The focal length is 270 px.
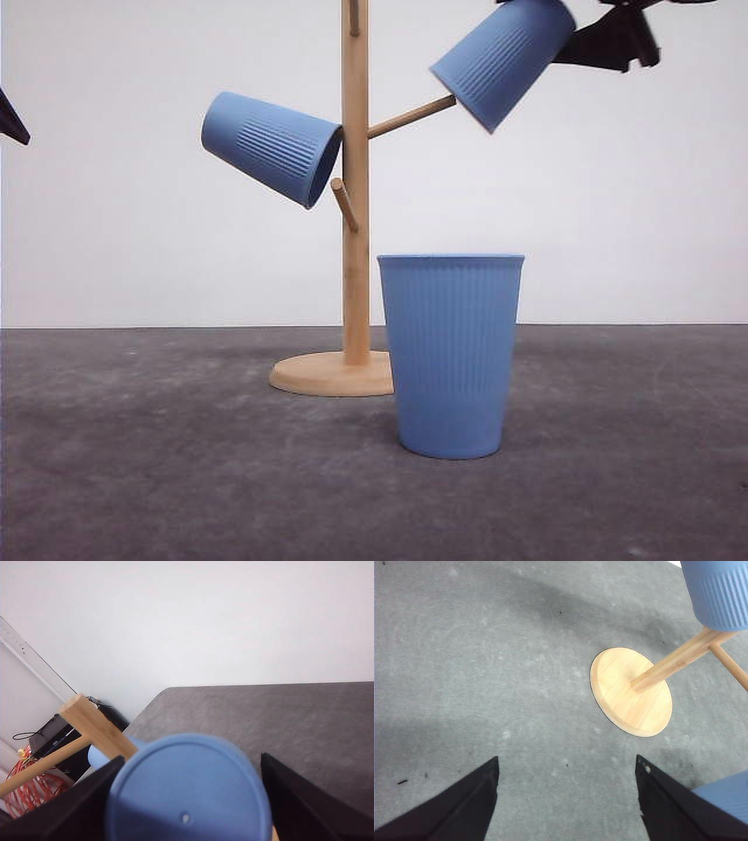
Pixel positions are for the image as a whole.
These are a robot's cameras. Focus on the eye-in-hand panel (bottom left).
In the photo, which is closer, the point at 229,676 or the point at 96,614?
the point at 229,676

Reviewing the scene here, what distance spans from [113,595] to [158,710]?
40.2 cm

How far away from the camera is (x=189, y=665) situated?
2.802 ft

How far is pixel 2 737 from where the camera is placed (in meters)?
1.88

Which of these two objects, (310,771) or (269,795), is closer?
(269,795)

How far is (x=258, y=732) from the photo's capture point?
0.57 m

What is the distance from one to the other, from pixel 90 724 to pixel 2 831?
0.516 ft

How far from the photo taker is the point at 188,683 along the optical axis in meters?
0.93

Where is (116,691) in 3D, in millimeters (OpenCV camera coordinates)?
(-363, -50, 1388)

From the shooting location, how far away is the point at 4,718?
186.3cm

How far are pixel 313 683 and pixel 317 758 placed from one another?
20.9cm

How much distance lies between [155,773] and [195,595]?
61.2 cm

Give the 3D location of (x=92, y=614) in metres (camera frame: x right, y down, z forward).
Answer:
(-0.351, -0.325, 1.005)

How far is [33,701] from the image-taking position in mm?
1937

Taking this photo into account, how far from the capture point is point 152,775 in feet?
0.30

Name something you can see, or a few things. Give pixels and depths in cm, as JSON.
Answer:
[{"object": "wooden post", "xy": [95, 727], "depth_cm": 22.5}]

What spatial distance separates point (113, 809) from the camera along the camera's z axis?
90mm

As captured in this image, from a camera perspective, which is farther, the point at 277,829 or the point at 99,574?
the point at 99,574
